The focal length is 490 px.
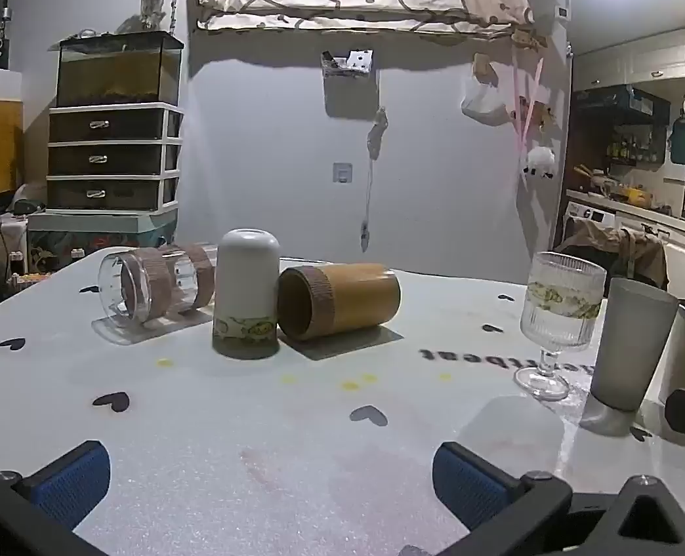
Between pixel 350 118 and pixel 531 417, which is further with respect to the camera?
pixel 350 118

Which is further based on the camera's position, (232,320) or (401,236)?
(401,236)

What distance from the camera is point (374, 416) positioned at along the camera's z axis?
1.174 ft

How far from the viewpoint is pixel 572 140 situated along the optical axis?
10.751 feet

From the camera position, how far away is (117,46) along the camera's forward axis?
1080 millimetres

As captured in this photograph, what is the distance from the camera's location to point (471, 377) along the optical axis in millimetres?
445

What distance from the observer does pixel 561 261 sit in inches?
16.52

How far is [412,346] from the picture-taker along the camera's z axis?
502 millimetres

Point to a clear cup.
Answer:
(157, 286)

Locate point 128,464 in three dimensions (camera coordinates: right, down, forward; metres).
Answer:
(-0.126, 0.111, 0.258)

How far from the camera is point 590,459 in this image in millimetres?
323

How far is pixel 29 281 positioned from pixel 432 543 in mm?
1031

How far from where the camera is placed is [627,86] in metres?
2.524

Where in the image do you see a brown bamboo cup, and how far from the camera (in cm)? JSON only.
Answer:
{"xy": [336, 301], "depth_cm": 46.5}

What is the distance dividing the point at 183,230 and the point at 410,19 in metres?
0.891

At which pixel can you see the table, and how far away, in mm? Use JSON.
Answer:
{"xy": [207, 464], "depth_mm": 274}

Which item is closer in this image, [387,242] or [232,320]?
[232,320]

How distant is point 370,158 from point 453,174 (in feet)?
0.791

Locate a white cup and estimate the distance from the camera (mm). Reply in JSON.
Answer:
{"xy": [248, 294], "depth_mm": 448}

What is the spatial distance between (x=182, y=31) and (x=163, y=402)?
4.101 feet

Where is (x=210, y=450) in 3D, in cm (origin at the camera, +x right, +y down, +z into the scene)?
(-8.2, 10.8, 28.8)
